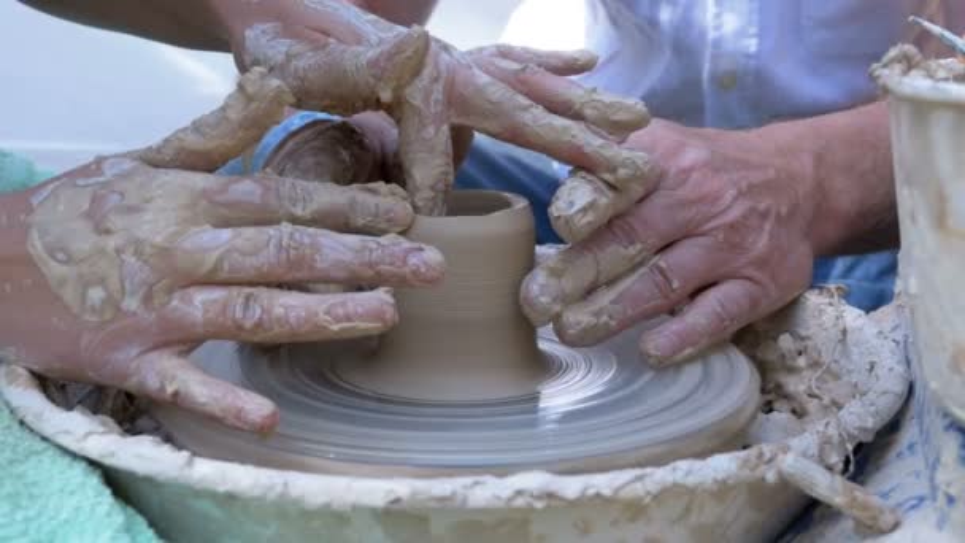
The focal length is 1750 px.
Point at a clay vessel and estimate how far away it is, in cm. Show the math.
Location: (464, 310)
Edges: (429, 399), (510, 194)
Apparent size = sqrt((510 - 429)**2 + (399 - 194)**2) = 220 px
Actual size ~ 12.5 cm
Distance = focal length * actual size / apparent size = 1750 * 12.5 / 220 = 99.4 cm
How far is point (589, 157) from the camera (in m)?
0.986
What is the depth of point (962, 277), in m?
0.759
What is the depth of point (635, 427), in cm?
93.6
